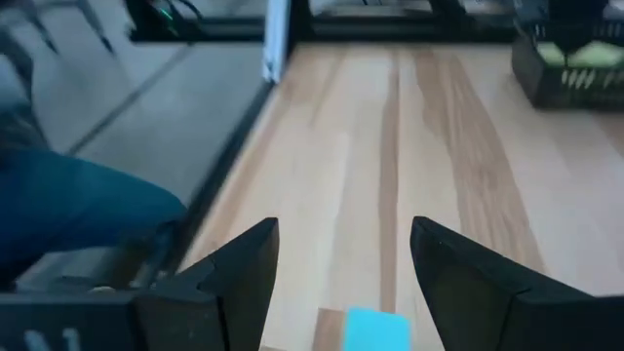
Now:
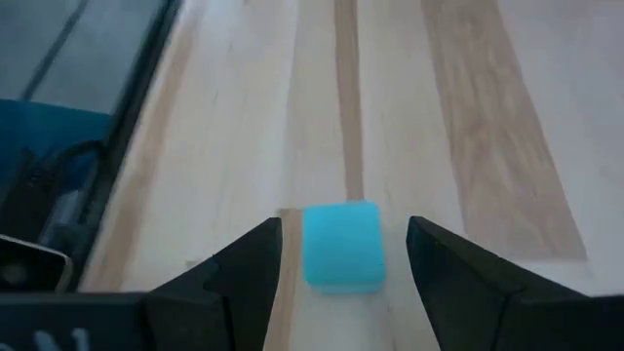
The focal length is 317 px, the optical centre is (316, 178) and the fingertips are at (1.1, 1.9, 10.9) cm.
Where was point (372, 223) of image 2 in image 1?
[402, 330]
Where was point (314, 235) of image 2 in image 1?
[353, 335]
